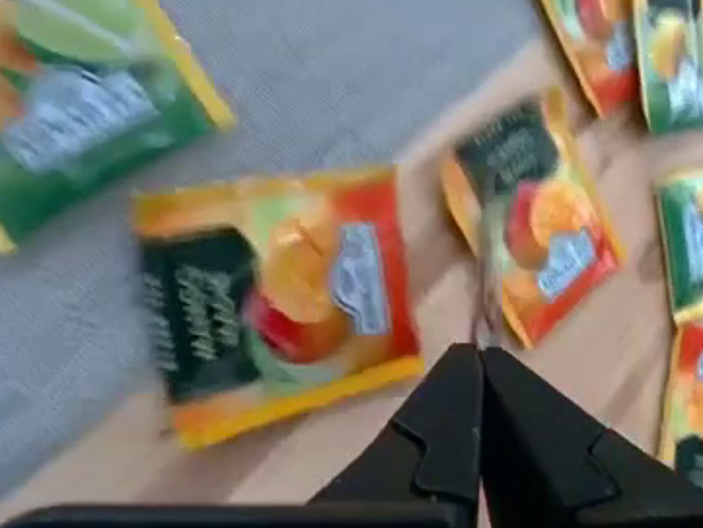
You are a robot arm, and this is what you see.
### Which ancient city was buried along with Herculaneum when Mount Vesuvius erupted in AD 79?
Pompeii was buried along with Herculaneum in that eruption.

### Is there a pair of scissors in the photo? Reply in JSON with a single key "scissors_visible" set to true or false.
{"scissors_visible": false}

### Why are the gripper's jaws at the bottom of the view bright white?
The gripper's jaws are actually black, not white.

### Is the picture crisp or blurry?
The picture is rather blurry, and the printing on the packets is hard to read.

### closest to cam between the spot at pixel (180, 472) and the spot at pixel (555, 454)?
Going with the spot at pixel (555, 454).

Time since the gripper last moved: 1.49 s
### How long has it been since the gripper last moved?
It has been 1.49 seconds since the gripper last moved.

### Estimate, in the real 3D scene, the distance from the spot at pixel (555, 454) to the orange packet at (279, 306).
Best guess: 11.9cm.

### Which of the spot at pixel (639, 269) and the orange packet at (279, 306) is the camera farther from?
The spot at pixel (639, 269), I'd say.

